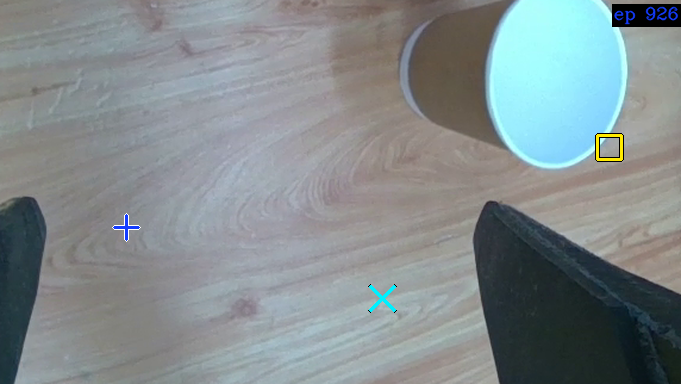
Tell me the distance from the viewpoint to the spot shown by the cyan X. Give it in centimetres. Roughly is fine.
46 centimetres
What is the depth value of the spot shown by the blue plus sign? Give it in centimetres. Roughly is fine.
38 centimetres
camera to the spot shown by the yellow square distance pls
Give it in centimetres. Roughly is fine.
53 centimetres
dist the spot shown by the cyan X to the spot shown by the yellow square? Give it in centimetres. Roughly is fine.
19 centimetres
